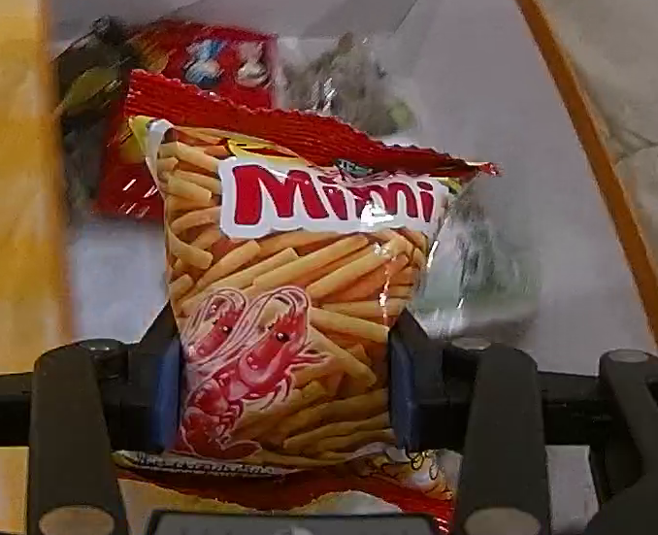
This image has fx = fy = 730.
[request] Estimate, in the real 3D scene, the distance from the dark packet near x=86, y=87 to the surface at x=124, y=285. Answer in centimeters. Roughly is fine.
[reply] around 8 centimeters
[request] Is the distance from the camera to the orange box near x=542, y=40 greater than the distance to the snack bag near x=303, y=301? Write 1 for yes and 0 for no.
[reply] 1
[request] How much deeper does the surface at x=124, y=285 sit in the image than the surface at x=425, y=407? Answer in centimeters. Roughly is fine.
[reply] around 19 centimeters
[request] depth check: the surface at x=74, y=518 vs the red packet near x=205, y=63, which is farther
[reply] the red packet near x=205, y=63
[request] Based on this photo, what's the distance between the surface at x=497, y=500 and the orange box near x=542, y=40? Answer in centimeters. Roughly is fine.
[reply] around 28 centimeters
